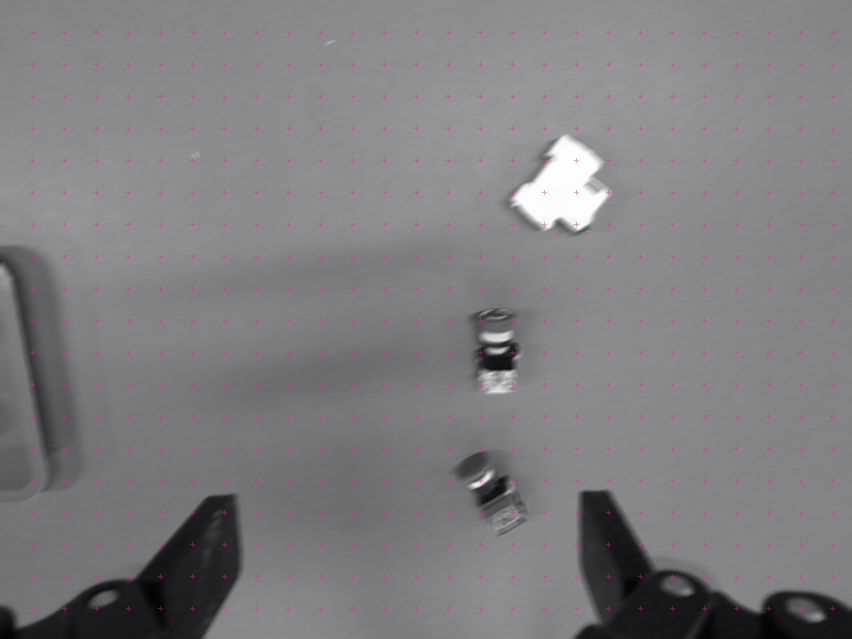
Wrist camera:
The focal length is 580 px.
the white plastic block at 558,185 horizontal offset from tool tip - right by 11.4 cm
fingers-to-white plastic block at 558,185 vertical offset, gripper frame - up by 11.3 cm
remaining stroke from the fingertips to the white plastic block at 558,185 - 36.9 cm
